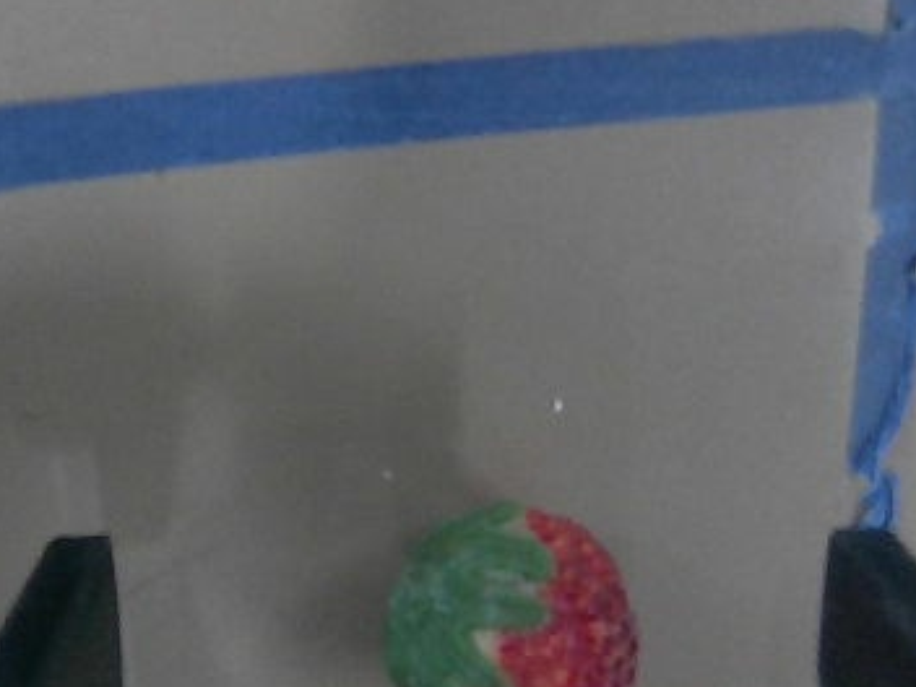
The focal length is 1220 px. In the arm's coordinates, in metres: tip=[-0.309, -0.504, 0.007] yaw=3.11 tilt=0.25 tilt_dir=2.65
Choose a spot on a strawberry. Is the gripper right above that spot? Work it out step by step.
Strawberry: pixel (511, 625)
Spot straight below the gripper: (467, 572)
Gap right in the picture ≈ 0.002 m
Gap up in the picture ≈ 0.000 m
Picture right, in the arm's axes = (cos(yaw), sin(yaw)) = (cos(3.11), sin(3.11)) = (-1.000, 0.032)
Picture up, in the arm's axes = (-sin(yaw), cos(yaw)) = (-0.032, -1.000)
Move = gap right · picture right + gap up · picture up = 0.002 · (-1.000, 0.032) + 0.000 · (-0.032, -1.000) = (-0.002, 0.000) m
New position = tip + move = (-0.309, -0.504) + (-0.002, 0.000) = (-0.311, -0.504) m
Length of the move = √((-0.002)² + 0.000²) = 0.002 m
Lined up (within 0.02 m)? 0.002 < 0.02, so yes
